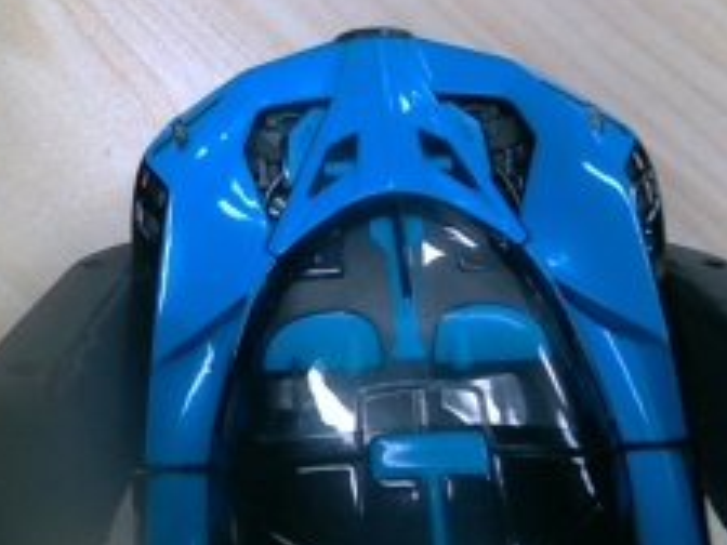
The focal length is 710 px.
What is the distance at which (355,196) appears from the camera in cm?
7.7

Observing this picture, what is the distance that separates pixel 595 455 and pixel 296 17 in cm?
8.8

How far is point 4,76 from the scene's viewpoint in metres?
0.117

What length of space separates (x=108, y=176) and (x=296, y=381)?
0.060m

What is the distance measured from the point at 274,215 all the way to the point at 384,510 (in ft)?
0.108

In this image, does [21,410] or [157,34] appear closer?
[21,410]

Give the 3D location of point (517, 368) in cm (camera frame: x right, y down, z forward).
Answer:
(1.5, 0.9, 7.2)

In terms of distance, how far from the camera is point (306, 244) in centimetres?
7.6

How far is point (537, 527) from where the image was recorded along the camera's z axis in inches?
2.62

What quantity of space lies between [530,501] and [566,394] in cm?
1.1

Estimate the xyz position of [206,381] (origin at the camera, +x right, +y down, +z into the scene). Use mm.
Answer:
(-16, 11, 71)

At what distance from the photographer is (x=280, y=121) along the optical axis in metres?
0.083

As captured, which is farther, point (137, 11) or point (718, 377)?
point (137, 11)

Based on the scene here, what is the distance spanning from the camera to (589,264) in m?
0.076

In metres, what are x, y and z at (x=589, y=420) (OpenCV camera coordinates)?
(0.022, 0.015, 0.071)

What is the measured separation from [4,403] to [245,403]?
0.87 inches

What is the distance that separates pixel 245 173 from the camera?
0.080 metres

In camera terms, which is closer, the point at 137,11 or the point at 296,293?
the point at 296,293

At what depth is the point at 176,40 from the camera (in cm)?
12.0

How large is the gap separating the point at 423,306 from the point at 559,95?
3.3 centimetres

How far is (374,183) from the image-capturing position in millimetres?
78
